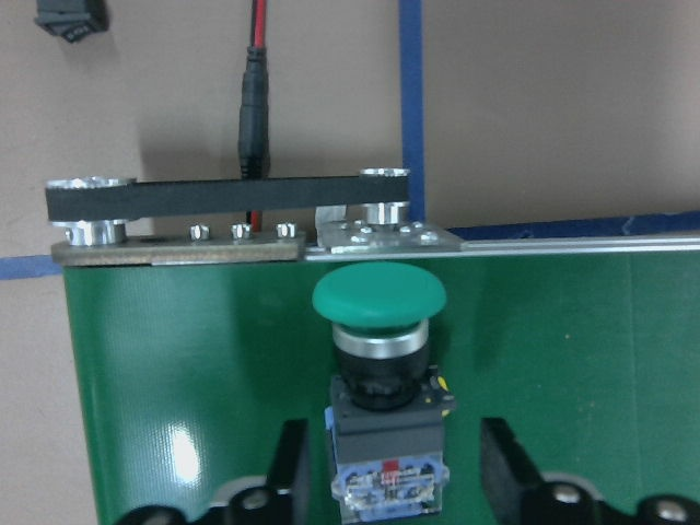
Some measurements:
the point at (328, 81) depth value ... 22.2 cm
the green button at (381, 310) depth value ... 14.7 cm
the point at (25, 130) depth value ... 21.5 cm
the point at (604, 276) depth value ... 17.7 cm
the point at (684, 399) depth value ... 19.0 cm
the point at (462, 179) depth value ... 23.7 cm
